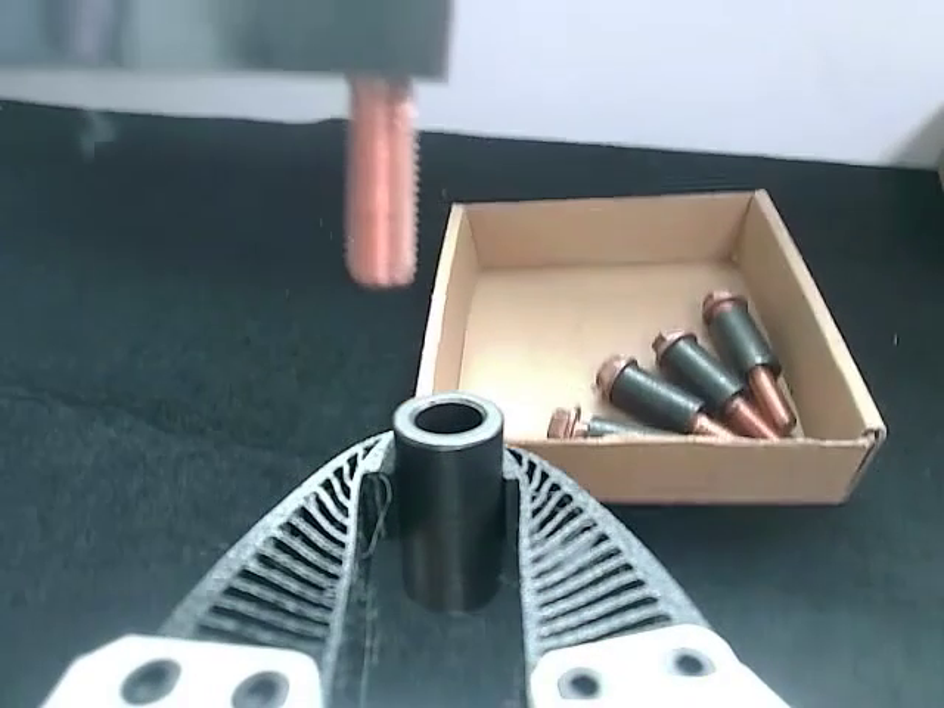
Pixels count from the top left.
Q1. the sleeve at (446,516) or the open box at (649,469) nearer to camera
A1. sleeve

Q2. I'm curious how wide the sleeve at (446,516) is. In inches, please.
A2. 0.8

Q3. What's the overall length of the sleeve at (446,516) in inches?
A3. 1.6

